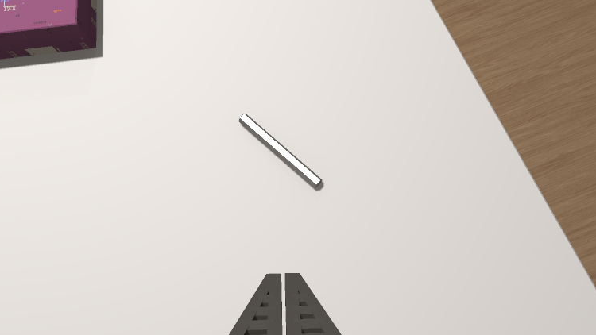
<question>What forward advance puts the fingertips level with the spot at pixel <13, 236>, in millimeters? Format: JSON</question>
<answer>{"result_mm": 186}</answer>
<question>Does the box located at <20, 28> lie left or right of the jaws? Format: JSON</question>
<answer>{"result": "left"}</answer>
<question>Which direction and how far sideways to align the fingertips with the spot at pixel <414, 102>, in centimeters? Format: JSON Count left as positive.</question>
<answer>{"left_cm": -10.4}</answer>
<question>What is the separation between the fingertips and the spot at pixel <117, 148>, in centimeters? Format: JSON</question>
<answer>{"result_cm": 25.7}</answer>
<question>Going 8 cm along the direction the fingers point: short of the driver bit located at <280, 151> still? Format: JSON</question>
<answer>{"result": true}</answer>
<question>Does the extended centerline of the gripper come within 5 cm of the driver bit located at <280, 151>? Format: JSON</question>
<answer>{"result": true}</answer>
